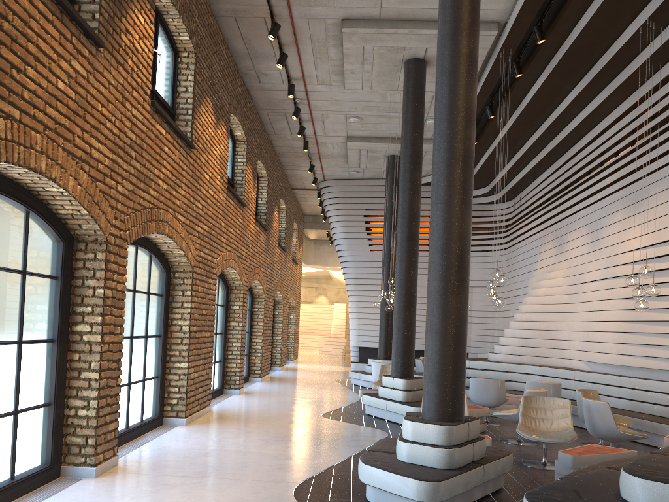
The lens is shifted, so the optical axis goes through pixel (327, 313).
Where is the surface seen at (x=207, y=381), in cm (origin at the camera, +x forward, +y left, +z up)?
(930, 194, -110)

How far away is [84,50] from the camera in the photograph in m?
4.77

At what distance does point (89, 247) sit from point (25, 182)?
102 centimetres

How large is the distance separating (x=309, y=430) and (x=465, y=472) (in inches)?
148

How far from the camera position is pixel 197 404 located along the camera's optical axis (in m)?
8.85

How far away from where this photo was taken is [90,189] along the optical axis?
498 centimetres

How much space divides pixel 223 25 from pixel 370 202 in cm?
951

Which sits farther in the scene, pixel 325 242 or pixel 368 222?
pixel 325 242

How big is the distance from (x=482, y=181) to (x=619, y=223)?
7.23 meters

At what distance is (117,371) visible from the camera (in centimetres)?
574

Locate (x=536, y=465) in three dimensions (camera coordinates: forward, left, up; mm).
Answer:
(6639, -2400, -1748)

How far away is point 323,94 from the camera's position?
11561mm

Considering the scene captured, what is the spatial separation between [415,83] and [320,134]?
4.80 metres

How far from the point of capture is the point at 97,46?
4979 mm

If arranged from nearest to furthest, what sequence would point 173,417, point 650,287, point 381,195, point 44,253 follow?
point 44,253 < point 650,287 < point 173,417 < point 381,195

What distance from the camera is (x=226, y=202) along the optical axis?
33.0 ft

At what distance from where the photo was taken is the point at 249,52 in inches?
390

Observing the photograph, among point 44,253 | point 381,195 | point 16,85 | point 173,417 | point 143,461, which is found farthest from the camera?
point 381,195

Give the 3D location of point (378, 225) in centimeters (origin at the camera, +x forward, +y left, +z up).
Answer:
(1800, -159, 275)

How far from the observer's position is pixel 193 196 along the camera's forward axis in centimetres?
808

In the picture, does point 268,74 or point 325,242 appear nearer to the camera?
point 268,74

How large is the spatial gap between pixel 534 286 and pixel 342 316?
20769 mm

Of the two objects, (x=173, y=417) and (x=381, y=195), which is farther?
(x=381, y=195)
